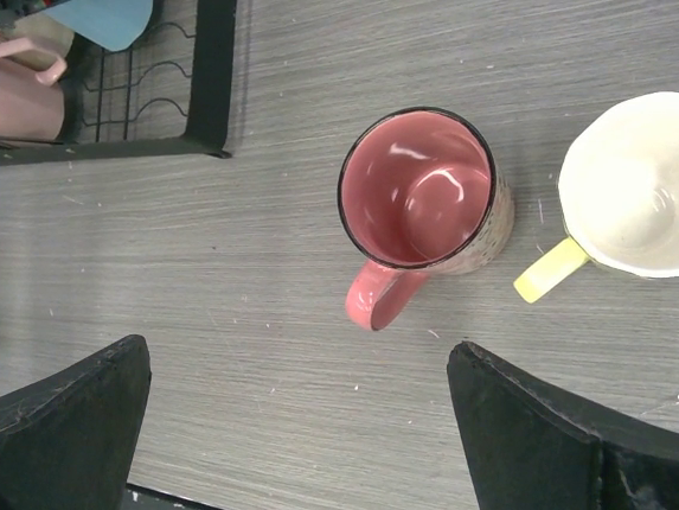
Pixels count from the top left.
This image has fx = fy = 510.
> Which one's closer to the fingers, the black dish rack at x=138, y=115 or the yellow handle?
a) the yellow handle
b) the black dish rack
a
